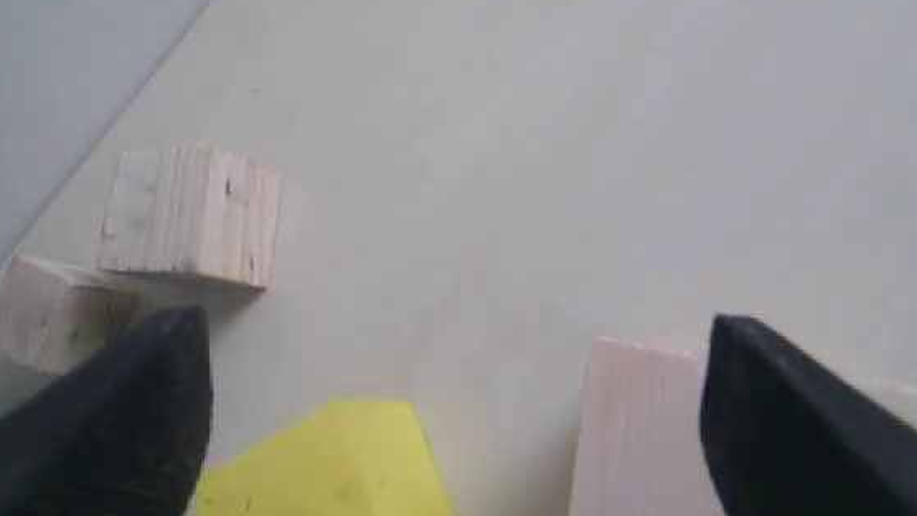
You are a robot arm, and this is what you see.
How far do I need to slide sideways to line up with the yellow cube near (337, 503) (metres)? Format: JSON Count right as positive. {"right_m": -0.04}
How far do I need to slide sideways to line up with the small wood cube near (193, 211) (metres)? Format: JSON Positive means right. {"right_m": -0.10}
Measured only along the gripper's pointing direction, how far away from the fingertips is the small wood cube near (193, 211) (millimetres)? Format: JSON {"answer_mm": 189}
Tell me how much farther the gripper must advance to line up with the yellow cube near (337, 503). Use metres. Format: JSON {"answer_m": 0.10}
